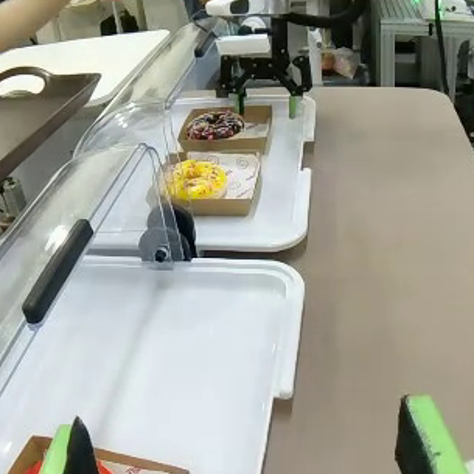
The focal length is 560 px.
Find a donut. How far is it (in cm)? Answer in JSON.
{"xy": [221, 125], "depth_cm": 86.8}
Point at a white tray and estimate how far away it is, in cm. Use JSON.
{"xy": [176, 401], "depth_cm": 49.4}
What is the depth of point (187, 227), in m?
0.625
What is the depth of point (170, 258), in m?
0.611
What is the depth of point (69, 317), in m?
0.599
